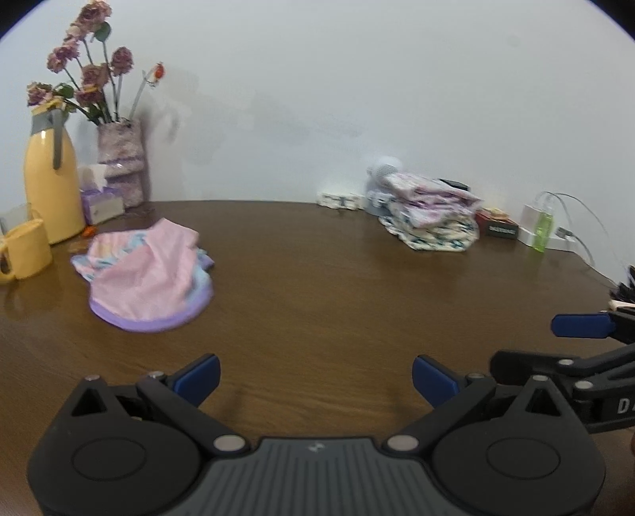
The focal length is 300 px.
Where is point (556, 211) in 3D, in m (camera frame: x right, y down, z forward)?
(0.668, -0.212, 0.596)

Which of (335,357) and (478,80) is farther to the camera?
(478,80)

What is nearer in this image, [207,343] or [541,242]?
[207,343]

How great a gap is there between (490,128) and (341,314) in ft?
2.060

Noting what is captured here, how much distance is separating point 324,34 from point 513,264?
0.644 metres

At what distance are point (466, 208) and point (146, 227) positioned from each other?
2.007 ft

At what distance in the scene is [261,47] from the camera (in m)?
0.519

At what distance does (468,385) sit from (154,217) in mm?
673

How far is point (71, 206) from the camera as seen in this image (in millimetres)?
455

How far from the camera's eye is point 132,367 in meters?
0.206

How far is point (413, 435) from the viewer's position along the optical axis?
6.3 centimetres

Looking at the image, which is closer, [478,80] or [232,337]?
[232,337]

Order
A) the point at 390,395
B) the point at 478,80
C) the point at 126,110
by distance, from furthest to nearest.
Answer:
the point at 126,110
the point at 478,80
the point at 390,395

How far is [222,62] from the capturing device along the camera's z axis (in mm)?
543

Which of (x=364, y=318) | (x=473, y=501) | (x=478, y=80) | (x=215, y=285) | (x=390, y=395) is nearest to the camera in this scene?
(x=473, y=501)

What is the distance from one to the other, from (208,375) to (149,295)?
8.46 inches

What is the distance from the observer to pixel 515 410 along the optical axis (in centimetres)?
6.4

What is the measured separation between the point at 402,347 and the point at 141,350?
0.770ft

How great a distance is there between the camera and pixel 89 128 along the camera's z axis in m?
0.610

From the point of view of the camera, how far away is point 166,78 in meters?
0.562

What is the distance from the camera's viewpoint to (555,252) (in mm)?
540

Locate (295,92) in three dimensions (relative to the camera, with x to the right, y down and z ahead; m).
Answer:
(-0.049, -0.455, 0.575)

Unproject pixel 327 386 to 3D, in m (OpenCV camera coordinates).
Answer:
(0.008, 0.074, 0.211)
